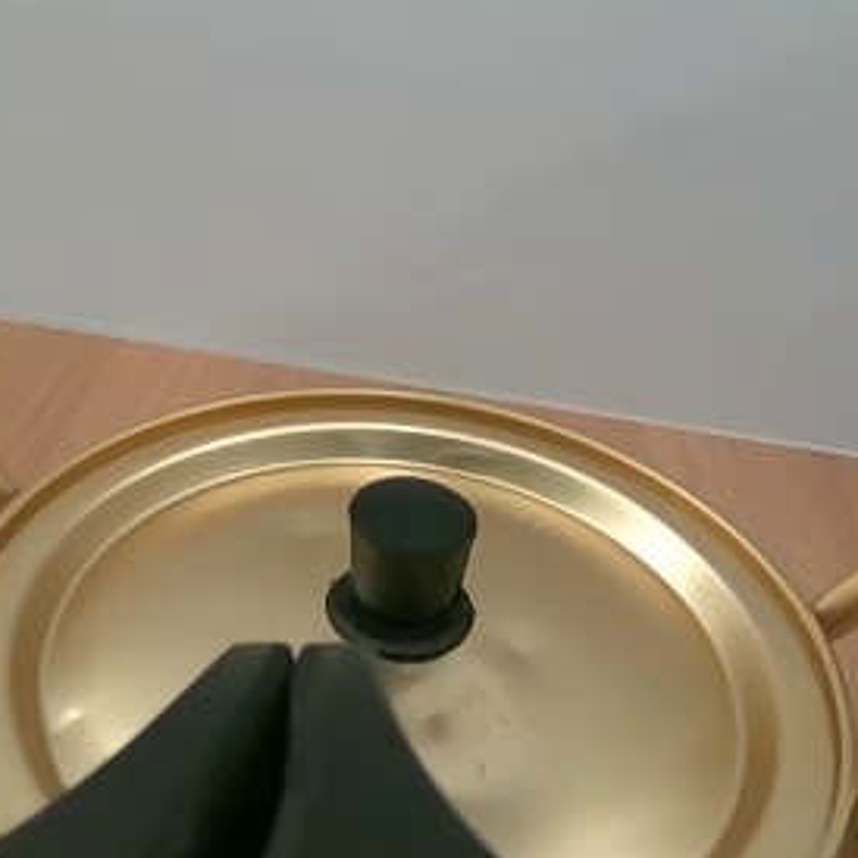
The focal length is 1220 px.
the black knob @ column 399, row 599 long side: 33 mm
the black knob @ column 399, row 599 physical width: 21 mm
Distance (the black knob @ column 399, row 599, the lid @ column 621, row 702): 45 mm
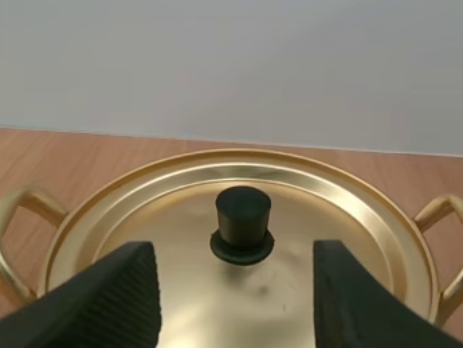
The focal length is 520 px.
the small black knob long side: 32 mm
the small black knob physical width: 20 mm
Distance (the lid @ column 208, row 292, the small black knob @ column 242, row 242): 26 mm
